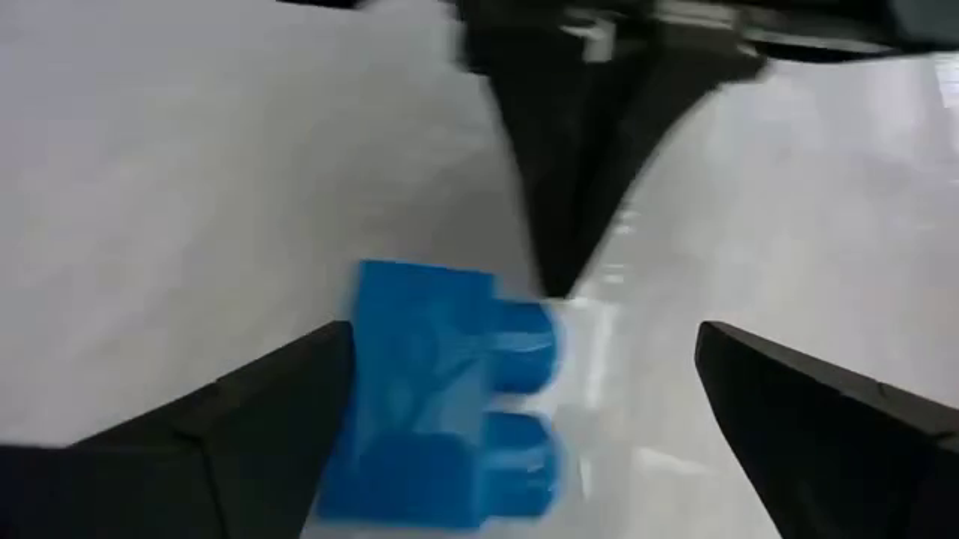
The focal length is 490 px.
the two-stud blue block seen at column 444, row 463 distance from fingertips (centimeters) = 3.0
